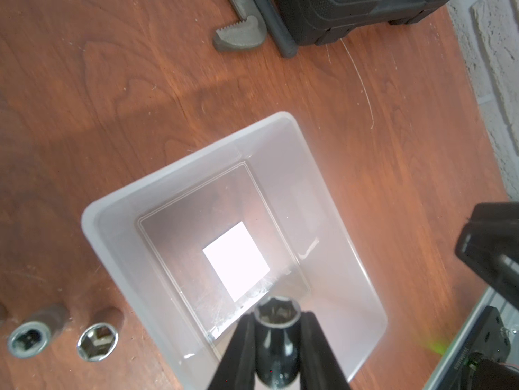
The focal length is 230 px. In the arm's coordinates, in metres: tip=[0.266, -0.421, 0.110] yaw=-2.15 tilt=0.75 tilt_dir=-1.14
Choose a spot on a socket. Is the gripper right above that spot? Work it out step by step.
Socket: at (276, 337)
Where the gripper would land: (279, 319)
Offset right in the image ≈ -0.008 m
Offset up in the image ≈ 0.001 m
Image right, in the arm's axes = (cos(yaw), sin(yaw)) = (cos(-2.15), sin(-2.15)) = (-0.547, -0.837)
Image up, in the arm's axes = (-sin(yaw), cos(yaw)) = (0.837, -0.547)
Move = offset right × image right + offset up × image up = -0.008 × (-0.547, -0.837) + 0.001 × (0.837, -0.547) = (0.005, 0.006) m
New position = tip + move = (0.266, -0.421) + (0.005, 0.006) = (0.271, -0.415) m
Length of the move = √(0.005² + 0.006²) = 0.008 m
Lined up (within 0.02 m)? 0.008 < 0.02, so yes
